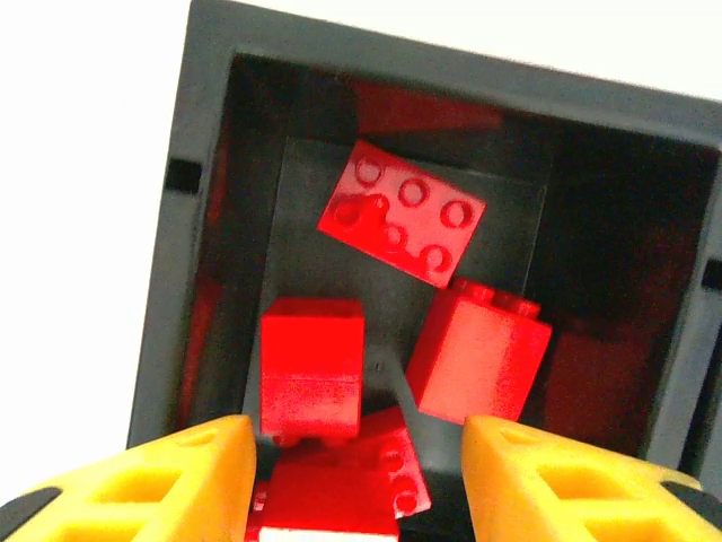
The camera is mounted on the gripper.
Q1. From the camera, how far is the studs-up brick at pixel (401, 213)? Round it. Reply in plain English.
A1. That's 14 cm.

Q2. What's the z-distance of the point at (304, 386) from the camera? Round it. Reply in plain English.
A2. Estimated at 14 cm.

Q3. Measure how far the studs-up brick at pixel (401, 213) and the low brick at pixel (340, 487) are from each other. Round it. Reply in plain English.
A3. Roughly 8 cm in a straight line.

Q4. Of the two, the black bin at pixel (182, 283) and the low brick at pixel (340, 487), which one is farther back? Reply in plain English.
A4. The low brick is further.

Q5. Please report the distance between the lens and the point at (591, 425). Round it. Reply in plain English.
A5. 11 cm or so.

